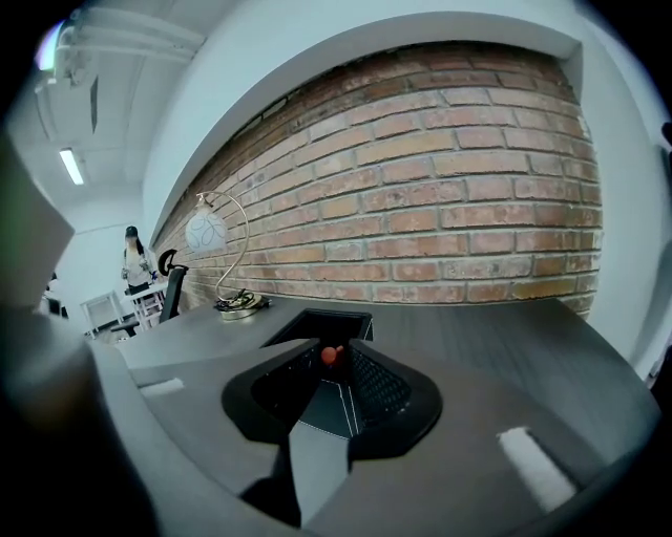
> Not the pixel distance, the real one: how far is point (x=361, y=285) from the pen holder at (x=336, y=313)?
It's about 25.8 cm.
> Not the pixel distance, the real one: how far is point (x=311, y=243) from point (x=412, y=227)?
It's about 28.1 cm.
> Not the pixel distance, the real one: how far is point (x=273, y=177) from point (x=278, y=197)?
It's about 7.4 cm.
> Not the pixel distance, the real one: how far is point (x=385, y=256) from point (x=308, y=138)?
It's about 40.0 cm.
> Is distance camera to point (x=361, y=285) smaller than 27 cm? Write 1 for yes and 0 for no.
0
> is the pen holder at (x=336, y=313) more distant from the lens than point (x=311, y=243)
Write 1 for yes and 0 for no.
0
